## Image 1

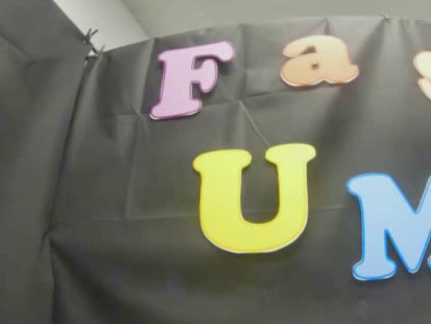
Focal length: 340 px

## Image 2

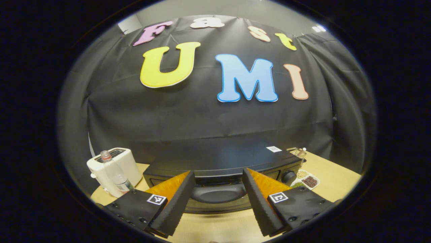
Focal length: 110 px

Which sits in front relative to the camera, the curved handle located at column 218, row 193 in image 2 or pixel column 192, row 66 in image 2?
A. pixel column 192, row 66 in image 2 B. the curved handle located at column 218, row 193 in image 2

B

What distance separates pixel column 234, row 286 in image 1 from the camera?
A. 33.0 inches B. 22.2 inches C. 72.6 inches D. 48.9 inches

A

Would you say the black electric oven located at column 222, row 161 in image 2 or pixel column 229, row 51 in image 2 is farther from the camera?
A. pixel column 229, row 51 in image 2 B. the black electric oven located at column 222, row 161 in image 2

A

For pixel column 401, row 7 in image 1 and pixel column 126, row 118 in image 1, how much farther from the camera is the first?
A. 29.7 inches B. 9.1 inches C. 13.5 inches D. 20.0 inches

A

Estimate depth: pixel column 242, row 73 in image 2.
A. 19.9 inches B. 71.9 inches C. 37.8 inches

A

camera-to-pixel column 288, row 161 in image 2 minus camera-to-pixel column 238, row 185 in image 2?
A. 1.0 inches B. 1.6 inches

B

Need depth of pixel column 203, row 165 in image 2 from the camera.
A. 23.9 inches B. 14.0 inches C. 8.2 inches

C

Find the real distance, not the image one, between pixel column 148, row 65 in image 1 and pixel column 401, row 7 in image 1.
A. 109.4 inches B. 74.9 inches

B

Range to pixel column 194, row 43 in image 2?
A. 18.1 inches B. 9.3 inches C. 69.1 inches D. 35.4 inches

A

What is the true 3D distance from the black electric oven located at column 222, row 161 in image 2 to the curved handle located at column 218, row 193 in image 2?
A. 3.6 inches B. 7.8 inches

A

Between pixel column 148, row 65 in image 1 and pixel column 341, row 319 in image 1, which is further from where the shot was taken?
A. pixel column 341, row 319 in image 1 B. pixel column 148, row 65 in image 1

B

